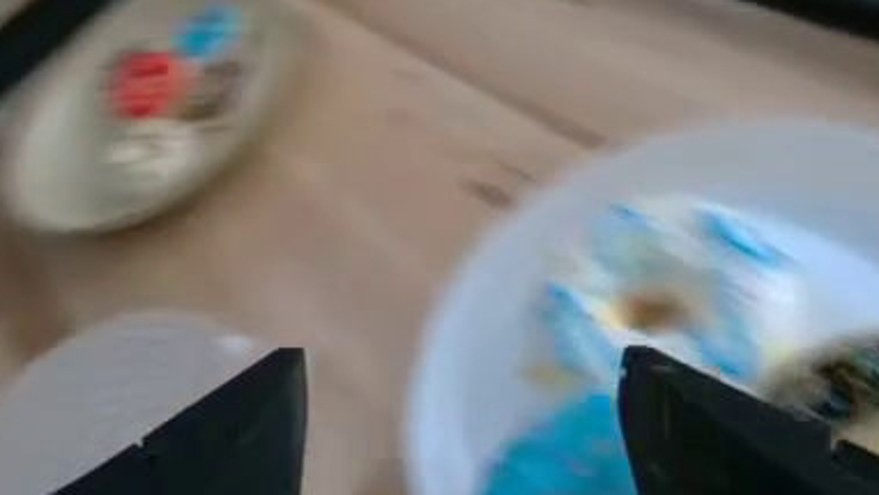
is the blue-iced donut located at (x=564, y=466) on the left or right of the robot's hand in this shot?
Right

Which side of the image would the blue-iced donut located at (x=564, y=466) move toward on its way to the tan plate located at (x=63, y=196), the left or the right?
Left

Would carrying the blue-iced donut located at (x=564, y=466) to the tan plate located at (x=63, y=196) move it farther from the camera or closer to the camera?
Farther

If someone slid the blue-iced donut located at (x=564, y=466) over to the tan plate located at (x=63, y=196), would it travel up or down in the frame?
Up

